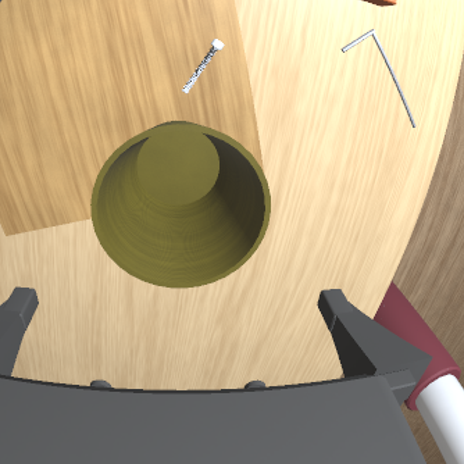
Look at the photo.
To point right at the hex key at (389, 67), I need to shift 151 mm right and 80 mm up.
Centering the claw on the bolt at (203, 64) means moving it 16 mm right and 73 mm up.
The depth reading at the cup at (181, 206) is 252 mm.
